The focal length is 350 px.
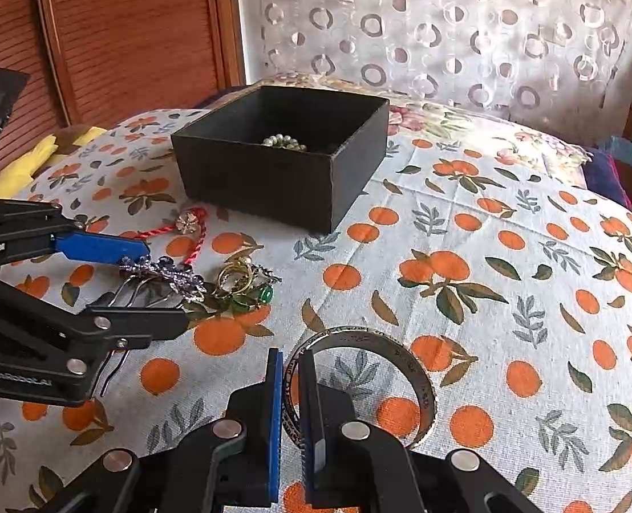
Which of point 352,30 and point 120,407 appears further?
point 352,30

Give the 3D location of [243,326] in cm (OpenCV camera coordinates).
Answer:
(-3.7, 3.6, 17.6)

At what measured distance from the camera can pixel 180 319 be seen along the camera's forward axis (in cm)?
15.9

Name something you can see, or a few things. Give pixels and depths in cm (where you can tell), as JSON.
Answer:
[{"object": "patterned metal bangle", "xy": [409, 370]}, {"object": "orange-print bedspread", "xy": [548, 288], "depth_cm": 19.0}]

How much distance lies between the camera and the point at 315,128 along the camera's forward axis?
309 millimetres

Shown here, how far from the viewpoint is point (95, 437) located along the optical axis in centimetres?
12.5

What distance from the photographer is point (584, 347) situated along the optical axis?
156 mm

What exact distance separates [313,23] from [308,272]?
2.207 metres

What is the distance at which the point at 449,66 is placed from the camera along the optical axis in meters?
1.717

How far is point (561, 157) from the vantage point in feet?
3.187

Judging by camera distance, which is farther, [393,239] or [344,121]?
[344,121]

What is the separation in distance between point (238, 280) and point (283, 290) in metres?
0.027

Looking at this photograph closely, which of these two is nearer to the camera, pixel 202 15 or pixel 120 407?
pixel 120 407

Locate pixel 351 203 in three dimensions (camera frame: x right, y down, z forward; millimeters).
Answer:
(25, -38, 246)

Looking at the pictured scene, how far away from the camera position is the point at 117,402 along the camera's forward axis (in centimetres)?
14.0

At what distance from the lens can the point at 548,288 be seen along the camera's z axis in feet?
0.625

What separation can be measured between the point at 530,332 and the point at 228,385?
16.3cm

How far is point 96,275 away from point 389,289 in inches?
7.50
